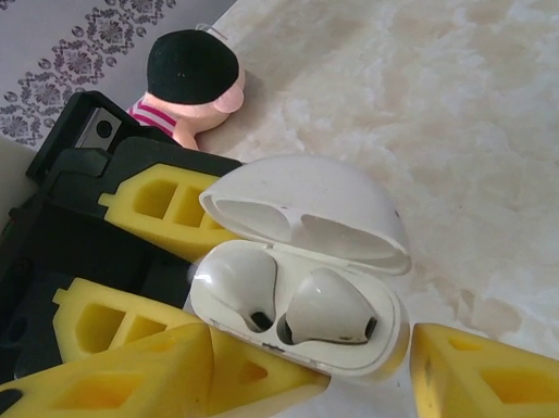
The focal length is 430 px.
Question: Distance between end-effector fingertips and the lid?
Options: 5.0 cm | 3.3 cm | 7.4 cm | 2.2 cm
Answer: 3.3 cm

Question: how much do we shift the wrist sideways to center the fingers on the charging case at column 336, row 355
Measure in centimetres.
Answer: Right 0.4 cm

